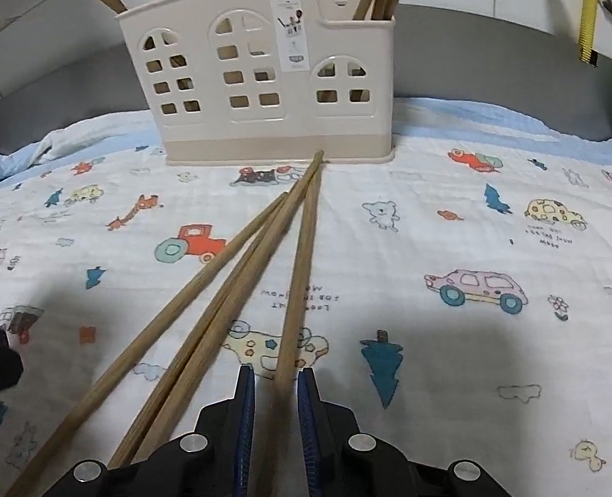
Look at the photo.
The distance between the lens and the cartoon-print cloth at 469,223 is 8 inches.
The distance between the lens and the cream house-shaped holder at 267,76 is 8 inches.
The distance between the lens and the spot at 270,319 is 6 inches.
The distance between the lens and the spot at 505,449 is 4 inches.
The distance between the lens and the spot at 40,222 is 10 inches.
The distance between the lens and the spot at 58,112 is 14 inches.
